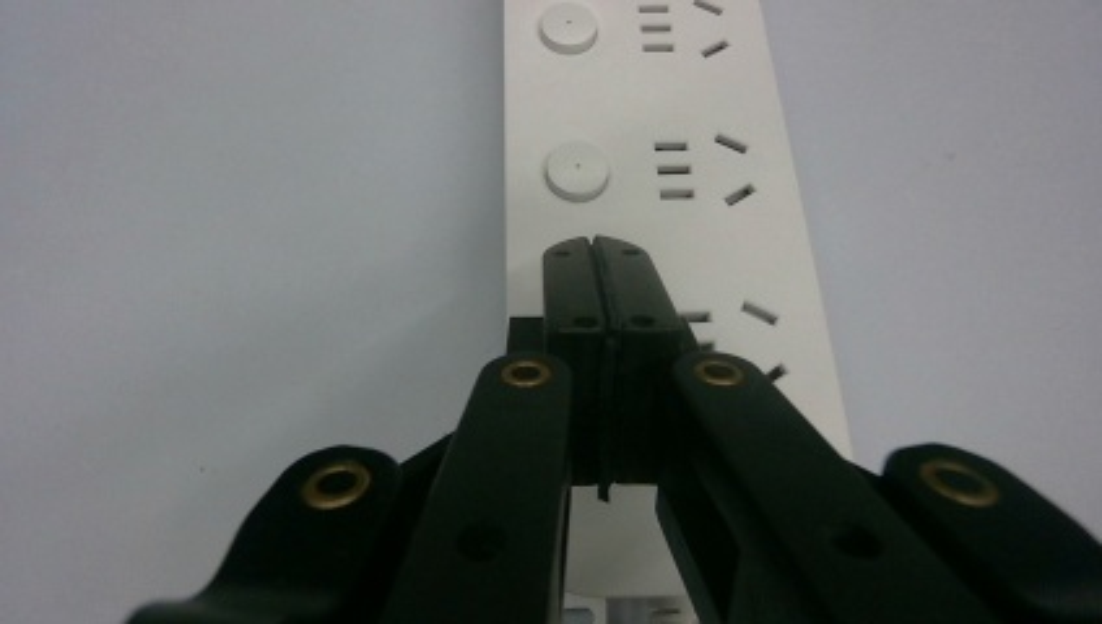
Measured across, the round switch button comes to 1.5 cm.
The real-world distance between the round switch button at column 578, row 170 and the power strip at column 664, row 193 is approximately 2.1 cm.
